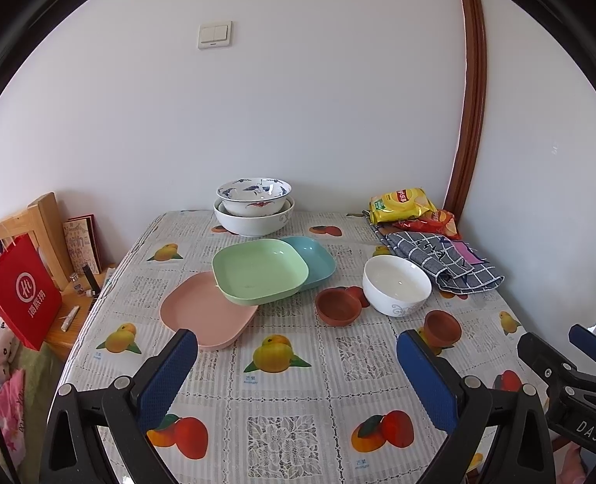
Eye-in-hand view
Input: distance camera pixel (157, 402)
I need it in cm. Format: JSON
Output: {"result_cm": 6.0}
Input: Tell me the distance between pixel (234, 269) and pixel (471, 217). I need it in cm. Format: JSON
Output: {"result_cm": 77.6}
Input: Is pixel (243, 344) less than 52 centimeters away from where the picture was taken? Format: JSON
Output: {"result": true}
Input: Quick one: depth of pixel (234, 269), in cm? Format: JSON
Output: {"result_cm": 39.5}
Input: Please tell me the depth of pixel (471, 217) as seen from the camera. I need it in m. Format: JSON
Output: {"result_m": 0.670}
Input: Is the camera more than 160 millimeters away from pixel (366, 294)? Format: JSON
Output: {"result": true}
